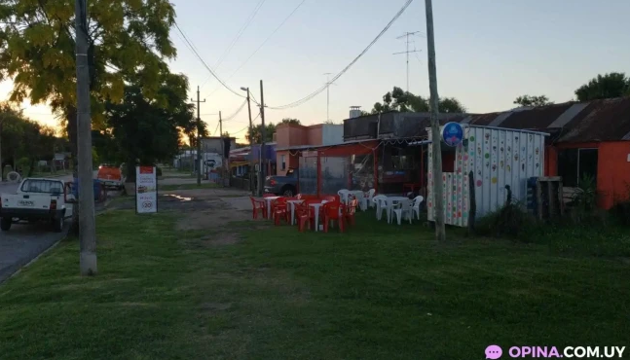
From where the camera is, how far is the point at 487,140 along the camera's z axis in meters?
14.5

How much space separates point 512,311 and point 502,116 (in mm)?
16272

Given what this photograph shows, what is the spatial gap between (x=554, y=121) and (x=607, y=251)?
9504 millimetres

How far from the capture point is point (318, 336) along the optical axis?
583 cm

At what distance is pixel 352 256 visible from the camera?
10643 millimetres

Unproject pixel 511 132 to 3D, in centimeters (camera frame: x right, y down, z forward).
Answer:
(489, -117, 1489)

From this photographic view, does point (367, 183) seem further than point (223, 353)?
Yes

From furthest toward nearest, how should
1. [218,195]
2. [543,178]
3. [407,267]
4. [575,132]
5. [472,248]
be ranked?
[218,195]
[575,132]
[543,178]
[472,248]
[407,267]

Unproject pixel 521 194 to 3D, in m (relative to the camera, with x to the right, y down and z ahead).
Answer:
(5.19, 0.36, 15.05)

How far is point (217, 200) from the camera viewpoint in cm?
2982

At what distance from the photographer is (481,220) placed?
13.6m

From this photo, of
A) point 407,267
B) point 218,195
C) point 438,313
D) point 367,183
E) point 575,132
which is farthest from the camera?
point 218,195

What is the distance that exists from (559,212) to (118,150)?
3183 centimetres

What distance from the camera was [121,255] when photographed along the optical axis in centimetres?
1168

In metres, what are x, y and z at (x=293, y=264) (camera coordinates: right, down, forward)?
(-0.36, 1.42, 10.08)

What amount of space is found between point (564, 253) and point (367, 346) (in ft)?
20.9

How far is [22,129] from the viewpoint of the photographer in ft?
209

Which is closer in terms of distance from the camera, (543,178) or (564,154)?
(543,178)

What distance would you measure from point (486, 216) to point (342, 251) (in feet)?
13.5

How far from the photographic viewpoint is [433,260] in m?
9.99

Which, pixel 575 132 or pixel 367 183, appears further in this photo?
pixel 367 183

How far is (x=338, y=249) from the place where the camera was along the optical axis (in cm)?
1159

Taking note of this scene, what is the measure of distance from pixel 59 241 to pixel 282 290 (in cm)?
957
